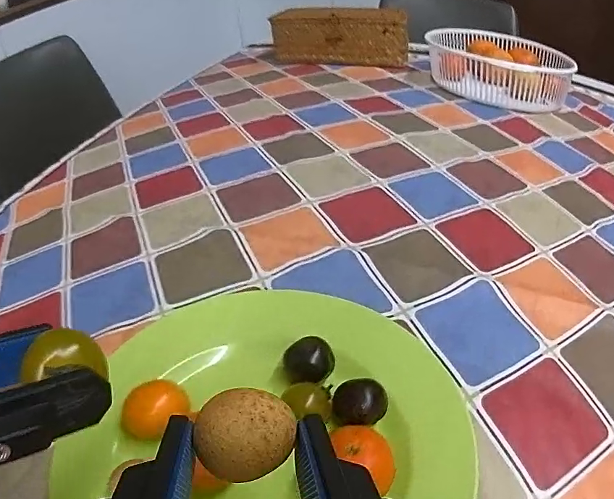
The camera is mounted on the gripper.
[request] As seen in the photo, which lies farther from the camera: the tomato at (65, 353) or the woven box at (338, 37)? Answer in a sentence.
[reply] From the camera's viewpoint, the farther of the tomato at (65, 353) and the woven box at (338, 37) is the woven box.
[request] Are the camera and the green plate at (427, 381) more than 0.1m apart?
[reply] Yep
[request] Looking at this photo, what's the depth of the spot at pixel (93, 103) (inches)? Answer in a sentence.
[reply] The distance between the lens and the spot at pixel (93, 103) is 39.4in.
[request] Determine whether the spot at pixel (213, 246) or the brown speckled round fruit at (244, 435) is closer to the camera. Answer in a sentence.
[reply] The spot at pixel (213, 246) and the brown speckled round fruit at (244, 435) differ in depth, and the closer of them is the brown speckled round fruit at (244, 435).
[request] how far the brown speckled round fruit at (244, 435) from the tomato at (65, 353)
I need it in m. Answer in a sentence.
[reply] Between the brown speckled round fruit at (244, 435) and the tomato at (65, 353), the distance is 0.060m.
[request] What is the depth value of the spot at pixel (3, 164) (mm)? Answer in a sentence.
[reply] From the lens, the spot at pixel (3, 164) is about 811mm away.
